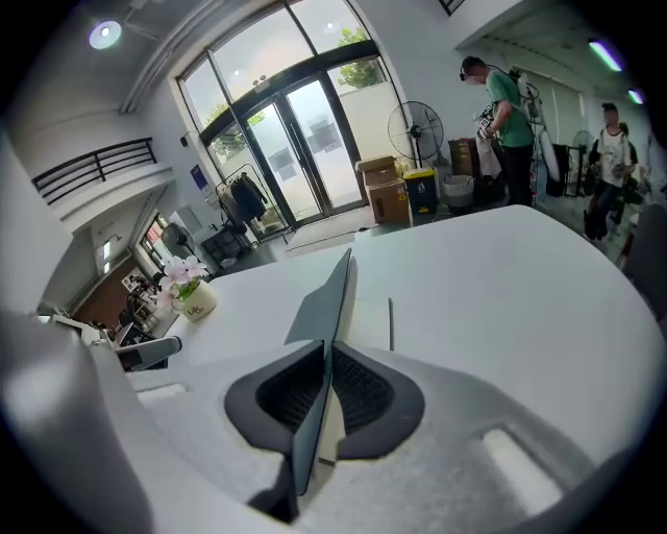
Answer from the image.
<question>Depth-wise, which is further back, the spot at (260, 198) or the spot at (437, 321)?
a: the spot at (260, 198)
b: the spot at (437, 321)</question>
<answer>a</answer>
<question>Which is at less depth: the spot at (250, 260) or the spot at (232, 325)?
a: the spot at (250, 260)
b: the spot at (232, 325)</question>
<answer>b</answer>
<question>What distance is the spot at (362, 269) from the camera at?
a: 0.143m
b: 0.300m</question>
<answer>b</answer>
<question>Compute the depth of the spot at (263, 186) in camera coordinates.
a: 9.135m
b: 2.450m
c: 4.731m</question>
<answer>b</answer>
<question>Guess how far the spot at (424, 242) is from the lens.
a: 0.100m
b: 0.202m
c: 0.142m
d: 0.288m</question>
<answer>d</answer>
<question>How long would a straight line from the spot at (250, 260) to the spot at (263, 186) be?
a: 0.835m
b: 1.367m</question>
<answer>b</answer>
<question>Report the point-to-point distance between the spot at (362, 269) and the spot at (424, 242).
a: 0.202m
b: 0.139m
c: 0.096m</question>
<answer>b</answer>
